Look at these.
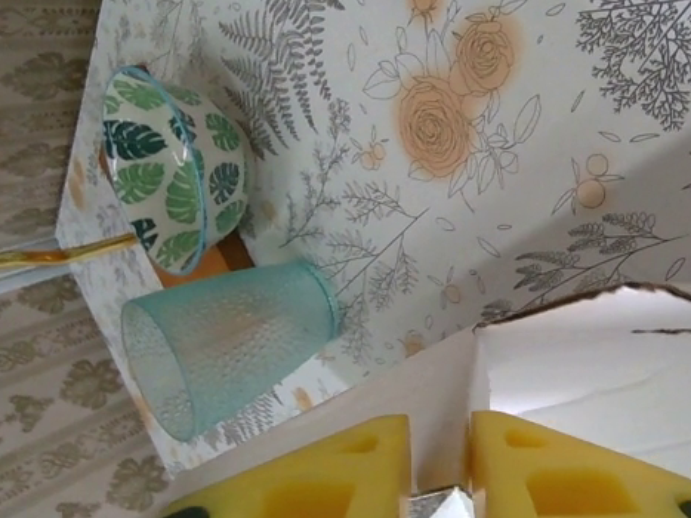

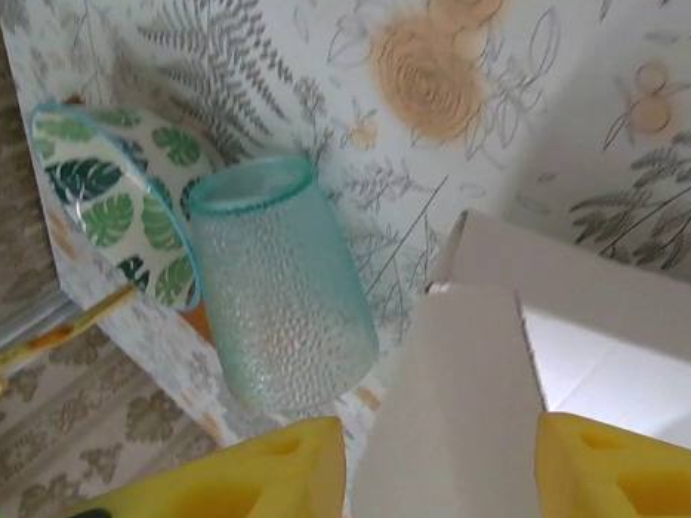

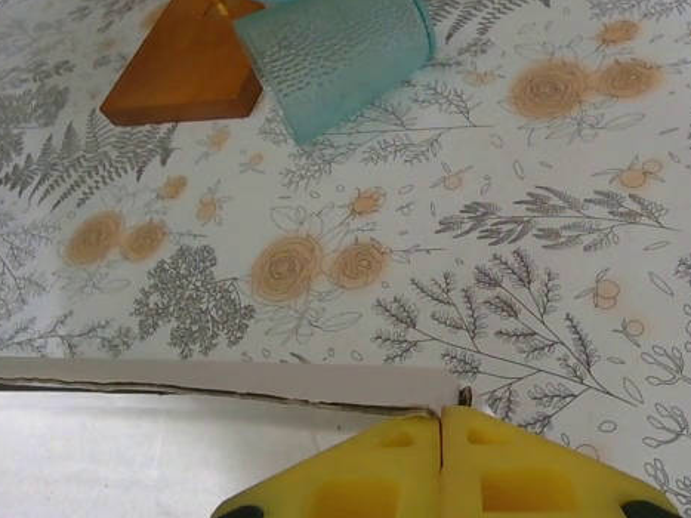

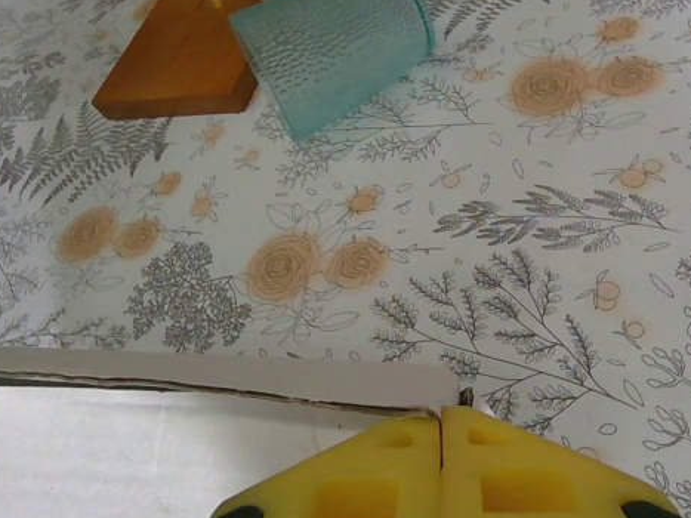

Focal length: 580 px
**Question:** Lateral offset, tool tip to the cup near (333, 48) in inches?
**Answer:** 2.0 inches to the left.

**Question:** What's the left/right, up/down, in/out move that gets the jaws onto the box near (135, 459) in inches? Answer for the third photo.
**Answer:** 2.3 inches to the left, 0.6 inches down and 0.4 inches forward in the gripper frame.

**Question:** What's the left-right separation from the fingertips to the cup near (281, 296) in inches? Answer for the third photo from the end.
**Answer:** 2.5 inches to the left, roughly.

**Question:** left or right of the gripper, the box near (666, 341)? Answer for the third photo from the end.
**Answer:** I'd say right.

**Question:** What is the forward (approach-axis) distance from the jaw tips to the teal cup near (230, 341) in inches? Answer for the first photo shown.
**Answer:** Roughly 6.4 inches ahead of the tips.

